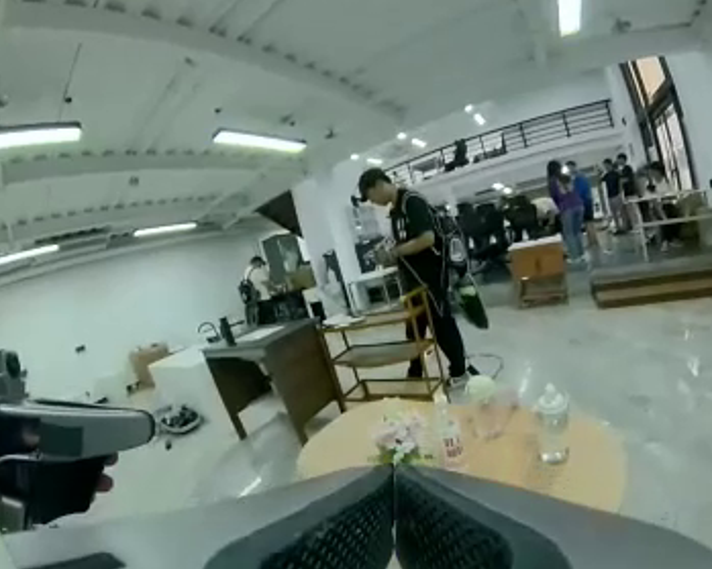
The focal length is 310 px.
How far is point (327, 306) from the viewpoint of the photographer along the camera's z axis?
4703 millimetres

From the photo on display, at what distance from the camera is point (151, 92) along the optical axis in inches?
83.06

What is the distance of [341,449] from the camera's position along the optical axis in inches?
36.49

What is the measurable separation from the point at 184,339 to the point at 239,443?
13.442ft

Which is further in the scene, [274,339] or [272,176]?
[272,176]

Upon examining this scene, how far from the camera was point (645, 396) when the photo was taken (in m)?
1.092

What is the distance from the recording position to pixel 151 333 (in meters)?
5.068

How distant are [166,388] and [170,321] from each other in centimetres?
262.3

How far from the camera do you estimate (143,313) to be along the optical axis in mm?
5026

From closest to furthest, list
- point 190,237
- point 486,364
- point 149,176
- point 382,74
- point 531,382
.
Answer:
point 531,382
point 486,364
point 382,74
point 149,176
point 190,237

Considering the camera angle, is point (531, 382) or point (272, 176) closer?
point (531, 382)

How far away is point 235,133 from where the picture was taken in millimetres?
2709

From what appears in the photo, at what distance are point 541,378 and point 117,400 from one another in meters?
6.130

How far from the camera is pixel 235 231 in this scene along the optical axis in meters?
6.203

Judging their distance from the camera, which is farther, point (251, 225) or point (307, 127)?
point (251, 225)

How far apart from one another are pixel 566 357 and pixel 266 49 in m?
3.203

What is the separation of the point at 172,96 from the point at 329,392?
105.86 inches

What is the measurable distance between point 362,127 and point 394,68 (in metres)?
1.234

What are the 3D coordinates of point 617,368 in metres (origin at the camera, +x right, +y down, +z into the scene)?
(1.598, 0.493, 1.442)

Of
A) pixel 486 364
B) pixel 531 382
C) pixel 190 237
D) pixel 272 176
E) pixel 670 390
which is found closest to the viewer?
pixel 670 390

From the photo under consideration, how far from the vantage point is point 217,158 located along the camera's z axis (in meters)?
3.646

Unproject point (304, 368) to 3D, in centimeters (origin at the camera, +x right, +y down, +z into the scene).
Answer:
(-30.8, 48.8, 177.2)

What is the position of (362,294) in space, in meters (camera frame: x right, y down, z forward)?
(0.088, 0.150, 4.627)
